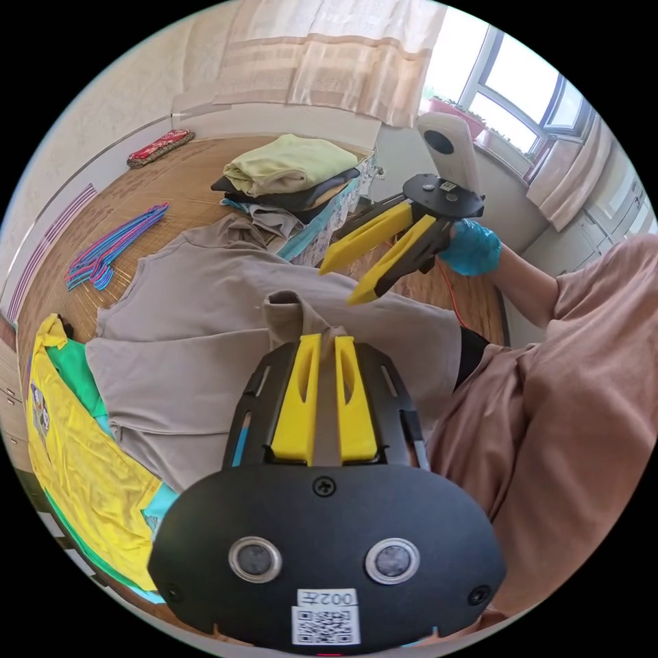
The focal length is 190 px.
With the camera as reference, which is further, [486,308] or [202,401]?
[486,308]

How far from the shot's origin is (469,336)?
0.938ft

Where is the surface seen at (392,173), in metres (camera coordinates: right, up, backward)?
(0.483, 1.278, -1.177)

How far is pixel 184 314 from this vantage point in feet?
0.99

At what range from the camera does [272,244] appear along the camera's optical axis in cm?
43.0

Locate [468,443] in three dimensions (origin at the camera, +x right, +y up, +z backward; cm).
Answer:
(16.7, -13.2, -17.9)

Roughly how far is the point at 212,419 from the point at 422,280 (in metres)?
1.42

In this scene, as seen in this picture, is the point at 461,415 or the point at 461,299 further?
the point at 461,299

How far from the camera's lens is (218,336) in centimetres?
28.6

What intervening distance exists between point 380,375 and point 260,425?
2.29 inches

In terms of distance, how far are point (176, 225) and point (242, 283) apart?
1.363ft

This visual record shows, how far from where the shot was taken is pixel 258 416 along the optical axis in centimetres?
7.1

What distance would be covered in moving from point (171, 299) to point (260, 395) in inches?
15.37

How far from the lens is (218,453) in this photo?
207 mm

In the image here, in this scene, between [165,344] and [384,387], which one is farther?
[165,344]

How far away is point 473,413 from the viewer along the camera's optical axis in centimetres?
19.5

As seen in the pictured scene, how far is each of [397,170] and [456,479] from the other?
1791 mm

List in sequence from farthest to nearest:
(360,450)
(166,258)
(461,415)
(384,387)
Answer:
(166,258) → (461,415) → (384,387) → (360,450)

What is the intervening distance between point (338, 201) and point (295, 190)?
0.38m

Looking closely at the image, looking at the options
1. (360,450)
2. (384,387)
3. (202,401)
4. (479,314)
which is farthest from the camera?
(479,314)

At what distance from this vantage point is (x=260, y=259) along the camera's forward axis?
0.36 m

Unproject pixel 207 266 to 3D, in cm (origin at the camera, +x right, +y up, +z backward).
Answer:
(-26.9, 14.7, -35.3)

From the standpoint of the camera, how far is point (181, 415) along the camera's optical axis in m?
0.23
